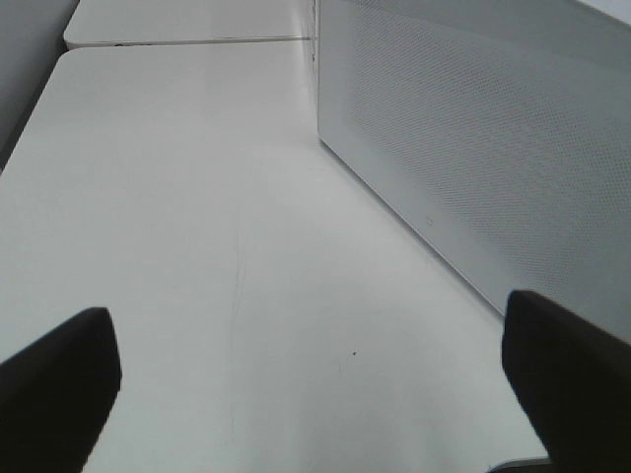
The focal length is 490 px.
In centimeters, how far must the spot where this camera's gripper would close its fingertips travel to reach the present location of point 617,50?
22.3

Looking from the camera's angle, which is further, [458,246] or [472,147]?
[458,246]

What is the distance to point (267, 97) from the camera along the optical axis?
612 mm

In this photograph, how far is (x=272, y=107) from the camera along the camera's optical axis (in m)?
0.597

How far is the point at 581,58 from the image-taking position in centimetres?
25.9

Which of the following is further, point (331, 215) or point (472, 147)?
point (331, 215)

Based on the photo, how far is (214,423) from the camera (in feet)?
1.153

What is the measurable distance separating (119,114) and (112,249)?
0.208 m

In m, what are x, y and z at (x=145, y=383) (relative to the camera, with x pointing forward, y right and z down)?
(0.371, -0.127, 0.128)

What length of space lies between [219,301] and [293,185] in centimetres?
15.1

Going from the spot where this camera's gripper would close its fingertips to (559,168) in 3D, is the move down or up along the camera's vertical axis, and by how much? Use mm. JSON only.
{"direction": "up", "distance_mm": 60}

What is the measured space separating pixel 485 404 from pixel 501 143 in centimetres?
18.9

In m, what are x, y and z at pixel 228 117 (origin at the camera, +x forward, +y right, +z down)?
(0.585, -0.102, -0.117)

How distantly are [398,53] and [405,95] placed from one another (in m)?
0.032

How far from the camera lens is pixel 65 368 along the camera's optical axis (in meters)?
0.097

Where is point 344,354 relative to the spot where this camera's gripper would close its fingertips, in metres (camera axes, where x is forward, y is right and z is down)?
(0.264, 0.024, 0.078)

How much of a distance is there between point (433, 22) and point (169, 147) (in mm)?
332

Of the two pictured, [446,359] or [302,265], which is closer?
[446,359]

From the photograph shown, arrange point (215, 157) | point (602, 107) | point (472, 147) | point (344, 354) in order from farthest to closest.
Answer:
point (215, 157)
point (344, 354)
point (472, 147)
point (602, 107)

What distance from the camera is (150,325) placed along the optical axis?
0.403m

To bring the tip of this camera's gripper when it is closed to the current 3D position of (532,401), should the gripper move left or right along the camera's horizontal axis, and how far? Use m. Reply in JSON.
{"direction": "right", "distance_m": 0.049}

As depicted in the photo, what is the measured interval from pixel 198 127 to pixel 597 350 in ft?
1.751

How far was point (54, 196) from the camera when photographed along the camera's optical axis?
19.76 inches

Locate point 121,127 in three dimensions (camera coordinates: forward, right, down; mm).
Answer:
(574, -225, -102)

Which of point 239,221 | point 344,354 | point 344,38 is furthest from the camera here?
point 239,221

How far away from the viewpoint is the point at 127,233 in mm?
468

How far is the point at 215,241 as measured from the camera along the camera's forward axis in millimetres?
460
